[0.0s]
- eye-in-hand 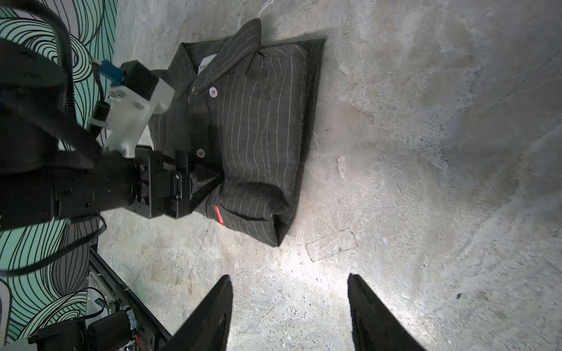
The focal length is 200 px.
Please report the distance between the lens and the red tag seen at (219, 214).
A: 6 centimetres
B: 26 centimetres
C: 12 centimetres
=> B
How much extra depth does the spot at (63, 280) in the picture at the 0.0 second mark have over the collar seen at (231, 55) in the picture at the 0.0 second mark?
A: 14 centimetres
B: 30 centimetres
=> B
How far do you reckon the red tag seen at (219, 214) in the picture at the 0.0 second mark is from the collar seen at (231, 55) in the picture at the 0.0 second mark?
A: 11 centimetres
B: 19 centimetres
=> B
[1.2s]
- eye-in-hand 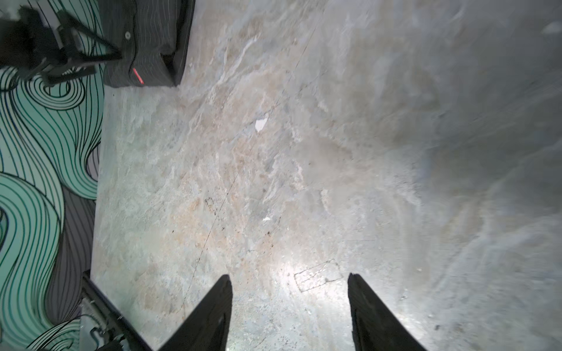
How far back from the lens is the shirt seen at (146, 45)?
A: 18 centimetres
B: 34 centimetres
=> B
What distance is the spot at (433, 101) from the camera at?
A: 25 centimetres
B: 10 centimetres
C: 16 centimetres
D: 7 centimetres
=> C
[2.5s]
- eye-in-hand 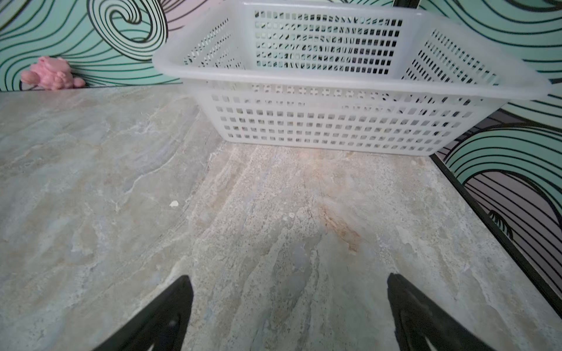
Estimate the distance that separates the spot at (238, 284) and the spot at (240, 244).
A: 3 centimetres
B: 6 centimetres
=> A
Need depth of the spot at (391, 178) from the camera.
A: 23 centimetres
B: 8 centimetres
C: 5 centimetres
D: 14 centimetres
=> A
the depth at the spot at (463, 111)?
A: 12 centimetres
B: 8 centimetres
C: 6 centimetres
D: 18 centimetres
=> D
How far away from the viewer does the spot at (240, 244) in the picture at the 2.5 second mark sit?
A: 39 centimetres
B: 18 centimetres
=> B
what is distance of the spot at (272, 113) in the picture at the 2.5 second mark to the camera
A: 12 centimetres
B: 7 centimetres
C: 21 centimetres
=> C
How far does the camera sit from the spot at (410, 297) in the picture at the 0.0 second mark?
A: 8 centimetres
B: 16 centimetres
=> B
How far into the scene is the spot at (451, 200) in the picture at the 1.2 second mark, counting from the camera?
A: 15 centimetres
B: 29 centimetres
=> A
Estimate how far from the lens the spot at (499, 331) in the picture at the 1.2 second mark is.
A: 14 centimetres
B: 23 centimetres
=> A
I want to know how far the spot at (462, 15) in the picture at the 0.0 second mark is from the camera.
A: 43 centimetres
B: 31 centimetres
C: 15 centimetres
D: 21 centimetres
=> C
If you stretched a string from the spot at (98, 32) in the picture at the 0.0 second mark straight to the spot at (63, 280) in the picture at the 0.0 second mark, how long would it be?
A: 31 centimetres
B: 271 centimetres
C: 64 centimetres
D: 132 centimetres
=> C
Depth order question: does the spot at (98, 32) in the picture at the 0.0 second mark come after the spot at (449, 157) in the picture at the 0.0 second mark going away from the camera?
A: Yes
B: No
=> A
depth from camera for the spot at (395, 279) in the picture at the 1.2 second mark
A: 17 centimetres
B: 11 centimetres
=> A
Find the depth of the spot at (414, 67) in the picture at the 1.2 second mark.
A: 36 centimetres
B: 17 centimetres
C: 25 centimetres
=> B
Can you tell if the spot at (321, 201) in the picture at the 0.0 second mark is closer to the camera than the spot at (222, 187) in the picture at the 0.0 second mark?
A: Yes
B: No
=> A
